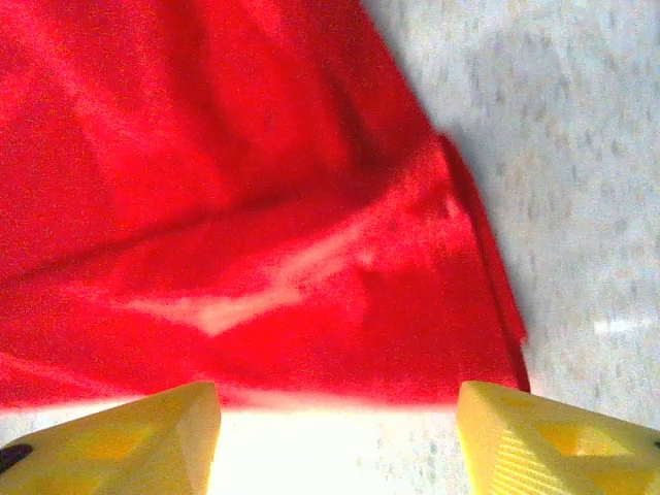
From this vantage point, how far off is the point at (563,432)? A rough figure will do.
Its depth is about 70 mm.
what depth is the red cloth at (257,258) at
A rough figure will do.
It's 196 mm away.
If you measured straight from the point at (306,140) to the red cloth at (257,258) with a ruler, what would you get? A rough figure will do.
Close to 63 mm.
